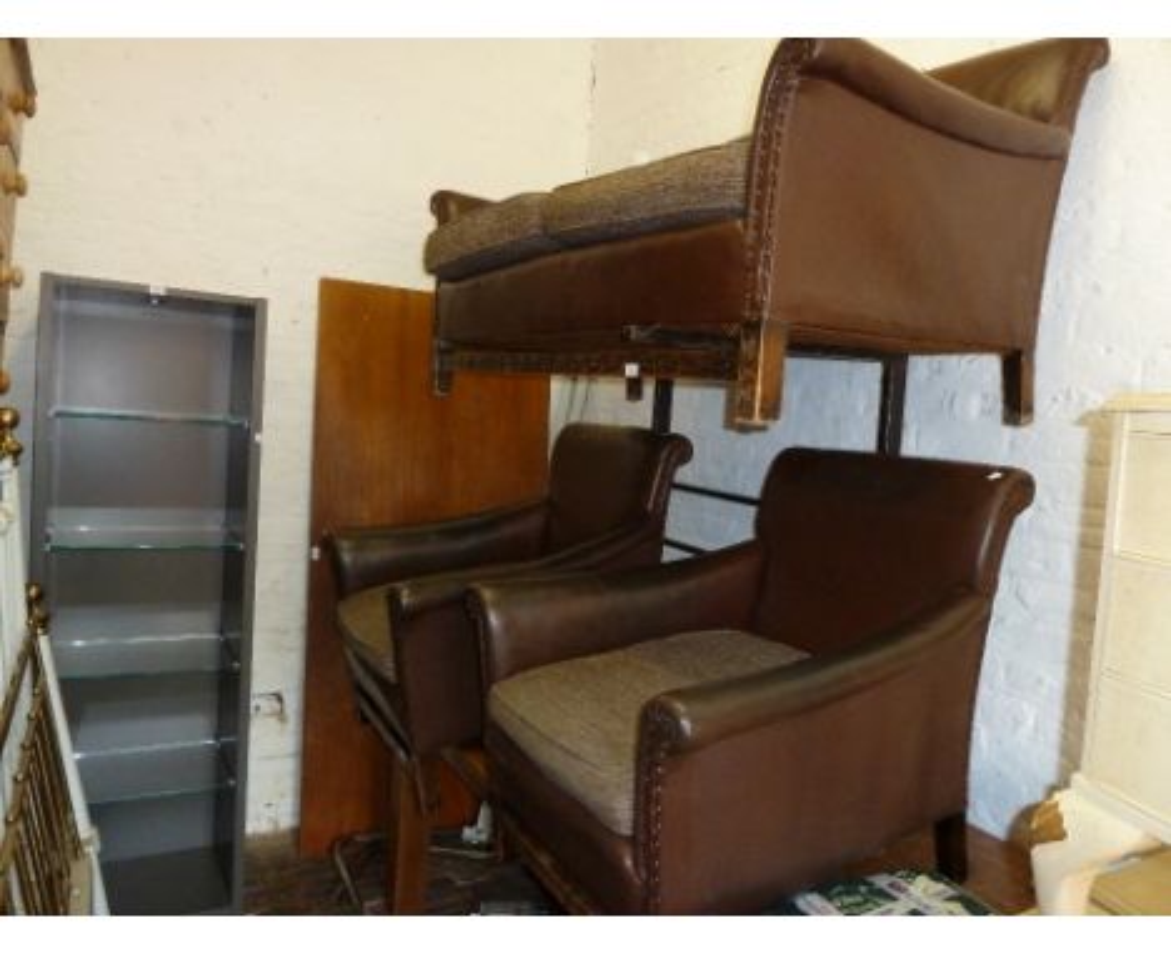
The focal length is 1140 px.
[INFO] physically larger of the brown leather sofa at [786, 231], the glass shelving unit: The glass shelving unit.
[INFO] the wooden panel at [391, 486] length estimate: 168 cm.
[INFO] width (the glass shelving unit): 59 cm.
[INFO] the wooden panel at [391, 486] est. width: 64 cm.
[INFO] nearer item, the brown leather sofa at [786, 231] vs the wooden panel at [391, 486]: The brown leather sofa.
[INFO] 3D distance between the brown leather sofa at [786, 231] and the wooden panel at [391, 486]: 185 cm.
